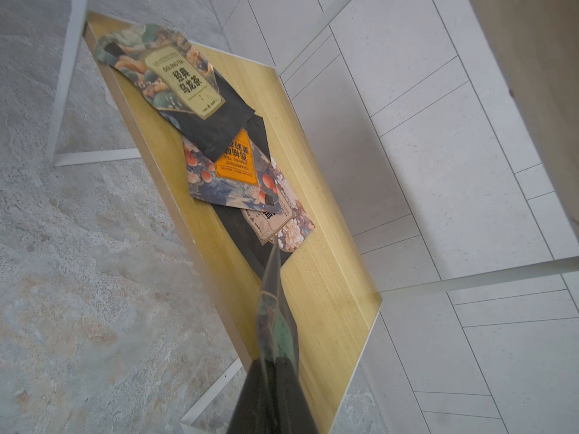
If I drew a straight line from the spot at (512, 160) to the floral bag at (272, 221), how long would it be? 36.9 centimetres
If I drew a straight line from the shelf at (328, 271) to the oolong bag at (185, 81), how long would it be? 18.6 centimetres
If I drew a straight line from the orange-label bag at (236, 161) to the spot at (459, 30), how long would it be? 39.3 centimetres
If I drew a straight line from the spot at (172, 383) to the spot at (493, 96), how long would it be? 52.6 centimetres
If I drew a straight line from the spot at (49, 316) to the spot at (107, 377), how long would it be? 7.3 centimetres
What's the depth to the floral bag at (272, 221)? 19.2 centimetres
